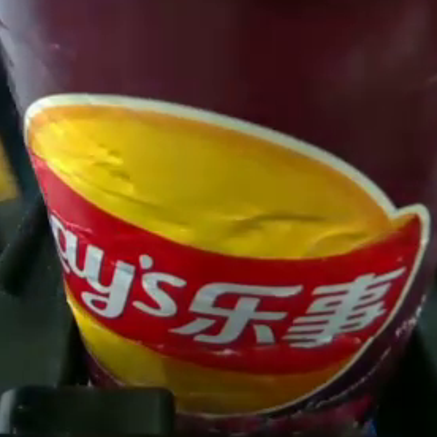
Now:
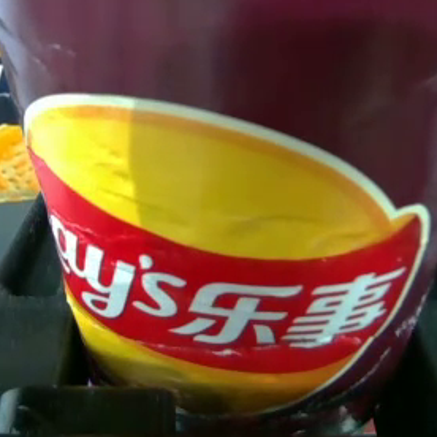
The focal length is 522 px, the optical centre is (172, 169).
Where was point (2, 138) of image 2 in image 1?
out of view
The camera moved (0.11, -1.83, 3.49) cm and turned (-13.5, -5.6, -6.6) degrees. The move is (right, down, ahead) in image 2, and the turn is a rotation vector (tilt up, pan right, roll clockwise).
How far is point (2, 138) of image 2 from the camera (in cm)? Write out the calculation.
In image 1: out of view, so can't triangulate
Estimated depth ≈ 32.0 cm
